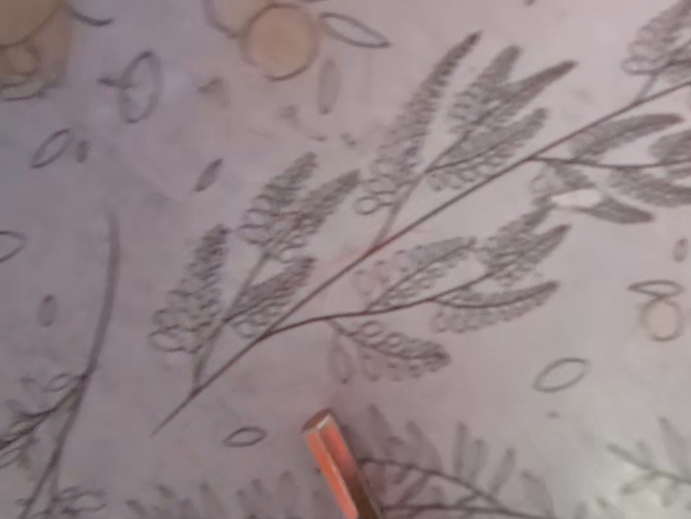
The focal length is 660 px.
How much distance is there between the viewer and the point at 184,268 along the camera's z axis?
10.0 centimetres

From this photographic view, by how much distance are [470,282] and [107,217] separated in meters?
0.054

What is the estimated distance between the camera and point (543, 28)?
9.1 centimetres

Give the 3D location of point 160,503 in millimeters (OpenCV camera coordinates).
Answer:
(-27, 33, 103)

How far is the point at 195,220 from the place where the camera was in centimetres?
9.9

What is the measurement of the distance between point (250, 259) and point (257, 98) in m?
0.022

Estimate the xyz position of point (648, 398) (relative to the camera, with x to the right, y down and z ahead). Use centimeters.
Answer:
(4.5, 1.9, 9.5)

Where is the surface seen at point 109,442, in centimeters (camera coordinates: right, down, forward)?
(-3.4, 2.5, 10.3)

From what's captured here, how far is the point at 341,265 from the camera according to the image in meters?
0.097

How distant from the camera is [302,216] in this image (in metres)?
0.097

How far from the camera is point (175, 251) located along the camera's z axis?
99mm

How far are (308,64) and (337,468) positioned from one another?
55 millimetres

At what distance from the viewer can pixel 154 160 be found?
9.8 cm

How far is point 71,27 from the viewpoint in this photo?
98mm

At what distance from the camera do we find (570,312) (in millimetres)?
95

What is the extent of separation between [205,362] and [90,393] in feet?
0.057

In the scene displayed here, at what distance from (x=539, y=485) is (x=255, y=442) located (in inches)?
1.66

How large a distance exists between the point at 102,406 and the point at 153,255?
0.022m
